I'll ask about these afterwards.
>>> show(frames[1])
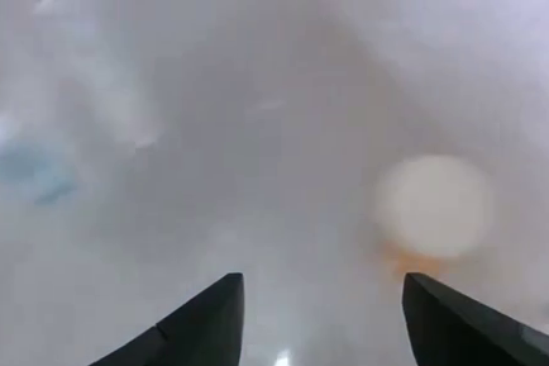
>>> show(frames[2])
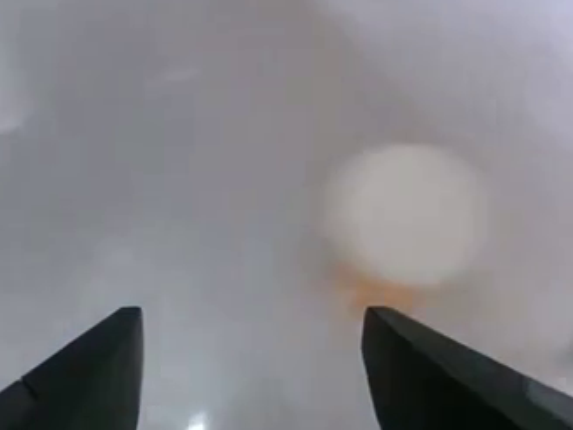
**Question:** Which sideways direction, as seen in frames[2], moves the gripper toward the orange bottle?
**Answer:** right

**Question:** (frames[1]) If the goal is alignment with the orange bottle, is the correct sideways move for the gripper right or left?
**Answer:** right

